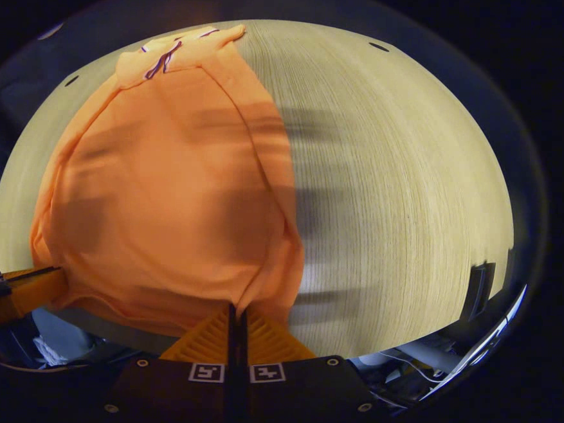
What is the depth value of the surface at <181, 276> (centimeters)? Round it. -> 13 centimeters
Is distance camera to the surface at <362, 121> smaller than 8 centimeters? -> no
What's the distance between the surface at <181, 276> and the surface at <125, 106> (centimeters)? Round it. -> 24 centimeters
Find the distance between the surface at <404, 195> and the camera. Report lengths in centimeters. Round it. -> 17 centimeters
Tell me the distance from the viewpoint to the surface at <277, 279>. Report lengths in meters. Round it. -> 0.14 meters
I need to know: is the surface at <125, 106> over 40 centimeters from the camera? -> no
